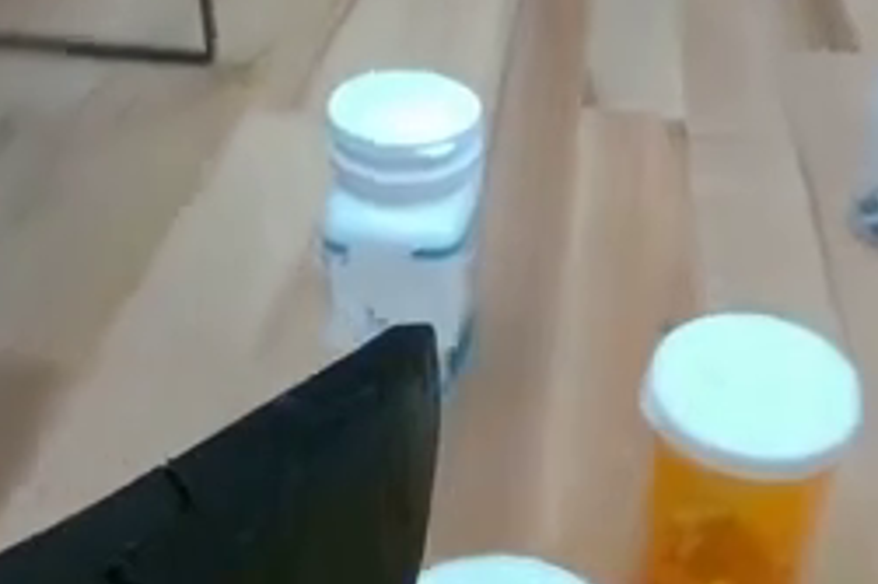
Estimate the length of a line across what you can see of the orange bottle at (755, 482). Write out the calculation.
Physical span ~ 3.7 cm
Edges: (652, 482), (830, 482)
Span in the image = 830 - 652 = 178 px
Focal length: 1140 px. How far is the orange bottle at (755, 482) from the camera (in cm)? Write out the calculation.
Depth = focal length * physical span / span in the image = 1140 * 3.7 / 178 = 23.7 cm
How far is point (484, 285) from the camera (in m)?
0.364
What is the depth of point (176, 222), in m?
0.376
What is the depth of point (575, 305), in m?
0.359
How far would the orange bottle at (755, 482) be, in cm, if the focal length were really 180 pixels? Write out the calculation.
Depth = focal length * physical span / span in the image = 180 * 3.7 / 178 = 3.7 cm
